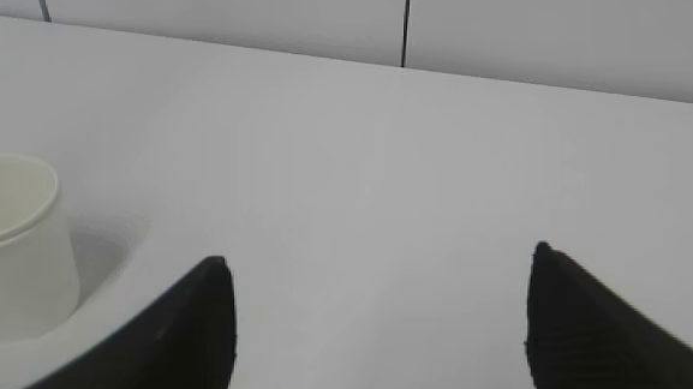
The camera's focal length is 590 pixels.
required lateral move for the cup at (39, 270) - left
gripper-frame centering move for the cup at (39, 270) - left by 184 mm, then down by 112 mm
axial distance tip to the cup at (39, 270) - 177 mm
